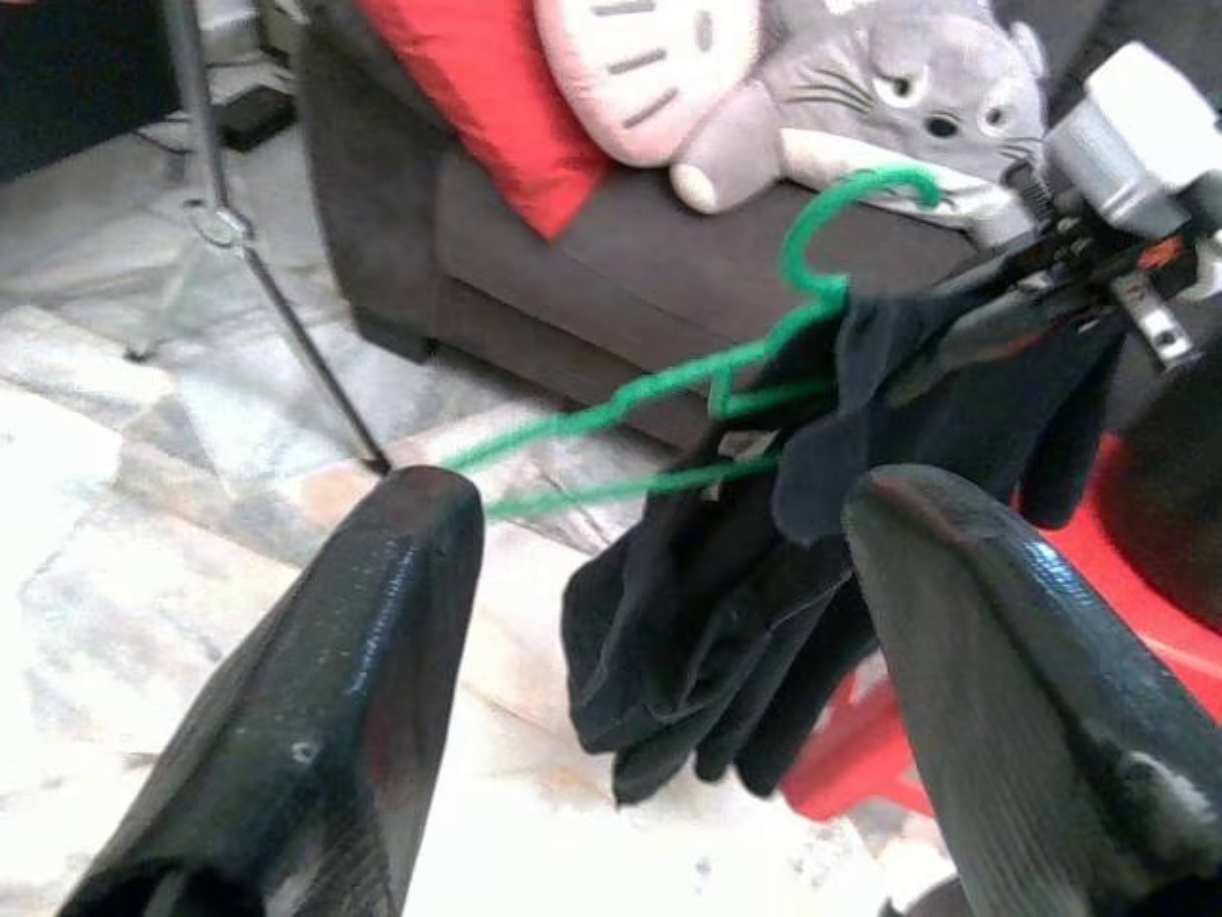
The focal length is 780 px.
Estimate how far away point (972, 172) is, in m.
0.878
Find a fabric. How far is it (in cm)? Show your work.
Position in the image: (472, 52)
Endpoints: (452, 123), (543, 54)
Span in pixels = √((543 - 452)² + (123 - 54)²) = 114 px
Physical span ≈ 12.4 cm
Distance from the camera = focal length · physical span / span in pixels = 780 · 12.4 / 114 = 84.8 cm
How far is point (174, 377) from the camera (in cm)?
111.0
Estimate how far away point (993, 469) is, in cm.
44.1
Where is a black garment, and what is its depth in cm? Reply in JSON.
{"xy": [715, 629], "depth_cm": 46.7}
